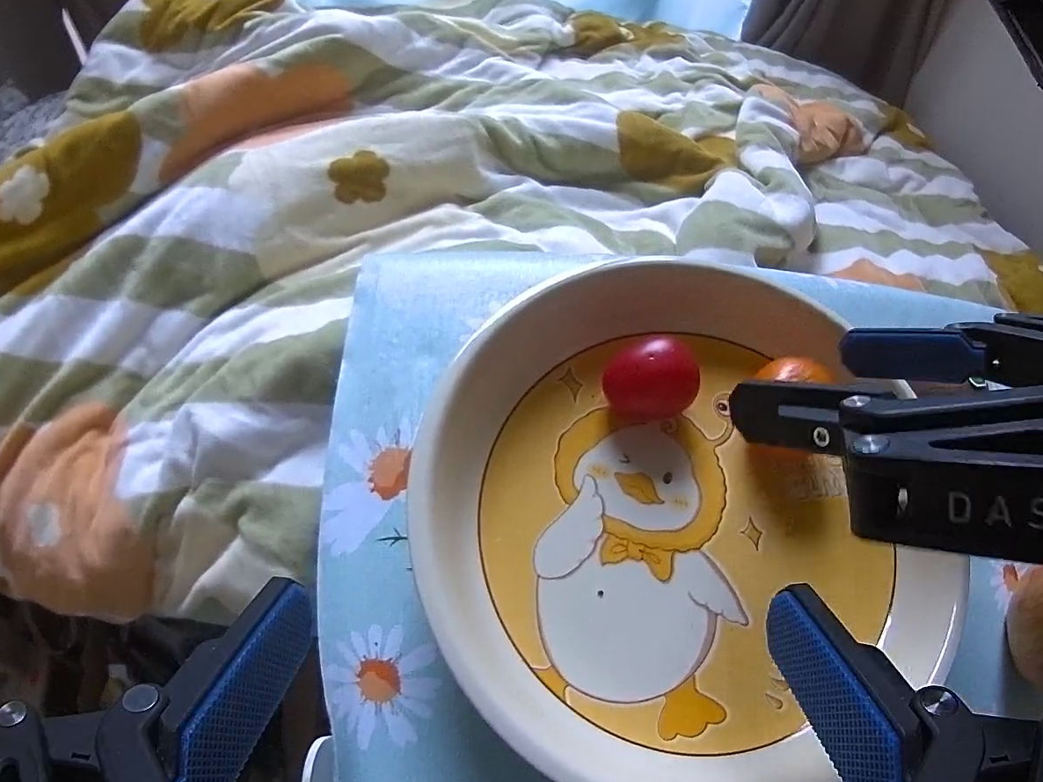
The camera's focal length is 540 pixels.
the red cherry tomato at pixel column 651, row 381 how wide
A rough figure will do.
4 centimetres

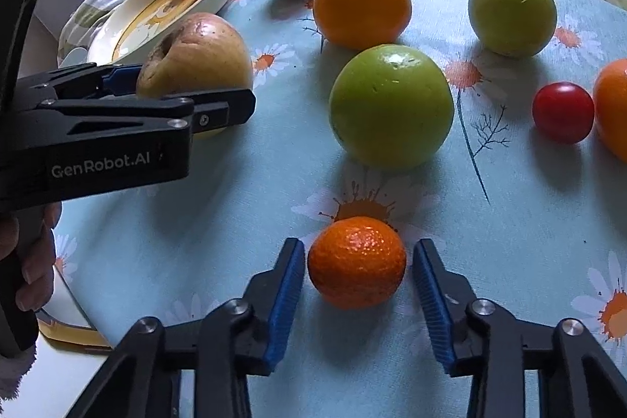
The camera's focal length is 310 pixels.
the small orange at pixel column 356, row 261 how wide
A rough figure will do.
4 centimetres

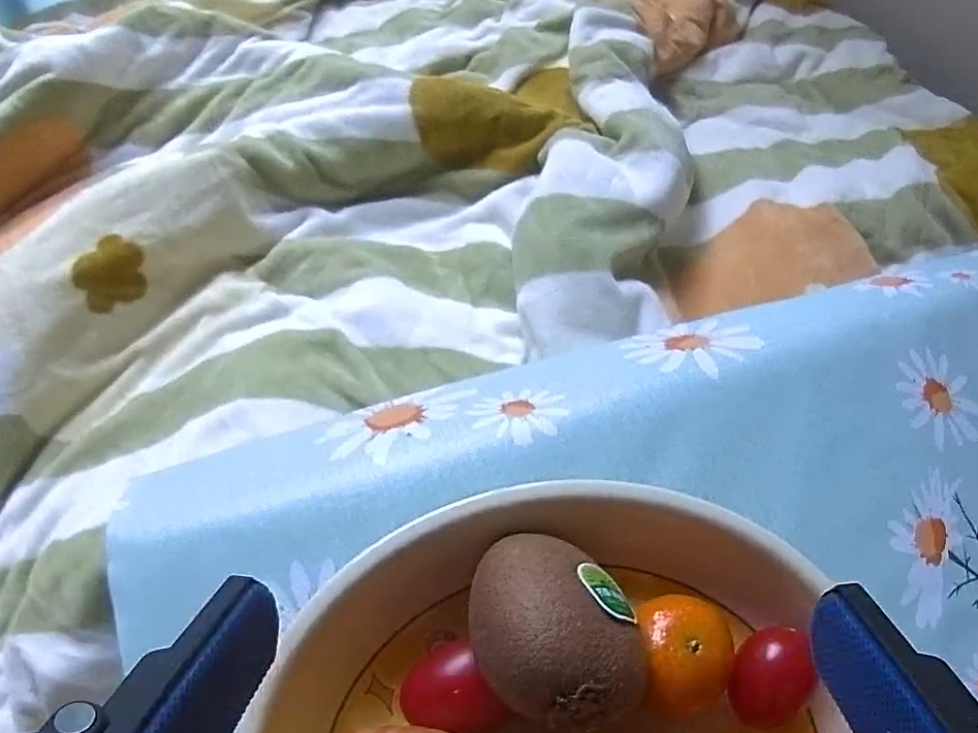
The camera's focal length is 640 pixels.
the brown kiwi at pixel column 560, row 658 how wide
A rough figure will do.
4 centimetres

